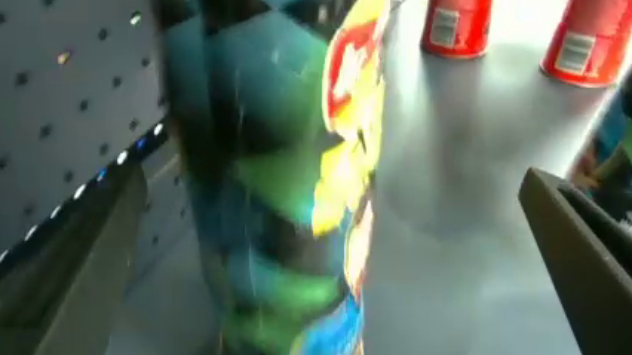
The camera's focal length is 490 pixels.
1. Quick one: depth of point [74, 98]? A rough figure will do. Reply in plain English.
Point [74, 98] sits about 23cm away.
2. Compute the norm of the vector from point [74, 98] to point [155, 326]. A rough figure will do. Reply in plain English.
roughly 12cm
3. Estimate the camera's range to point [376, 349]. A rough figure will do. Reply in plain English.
Roughly 23cm.
